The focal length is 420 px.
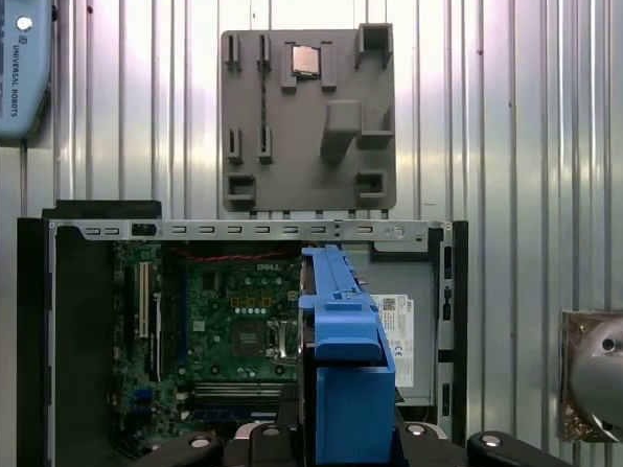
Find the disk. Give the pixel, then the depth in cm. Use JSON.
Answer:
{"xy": [343, 334], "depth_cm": 11.1}

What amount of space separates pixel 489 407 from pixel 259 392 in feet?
0.931

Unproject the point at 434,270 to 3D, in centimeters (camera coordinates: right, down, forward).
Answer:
(10.2, 3.0, 34.3)

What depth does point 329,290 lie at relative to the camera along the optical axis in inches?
5.63

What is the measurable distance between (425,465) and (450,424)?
0.901 ft

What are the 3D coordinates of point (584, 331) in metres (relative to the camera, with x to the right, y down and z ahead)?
(0.331, 0.119, 0.496)

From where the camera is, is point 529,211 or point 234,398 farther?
point 529,211

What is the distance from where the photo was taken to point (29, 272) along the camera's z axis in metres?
0.324

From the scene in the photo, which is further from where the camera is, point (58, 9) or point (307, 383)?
point (58, 9)

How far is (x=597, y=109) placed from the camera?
518 mm

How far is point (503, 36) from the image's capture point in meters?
0.519

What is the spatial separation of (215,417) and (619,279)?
517 mm

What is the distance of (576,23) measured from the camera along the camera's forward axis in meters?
0.522

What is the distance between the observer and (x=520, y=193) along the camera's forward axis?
1.682 feet

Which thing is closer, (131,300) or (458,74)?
(131,300)

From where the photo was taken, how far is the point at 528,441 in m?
0.505

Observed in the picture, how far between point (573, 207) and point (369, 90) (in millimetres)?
292

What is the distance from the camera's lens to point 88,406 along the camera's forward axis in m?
0.403
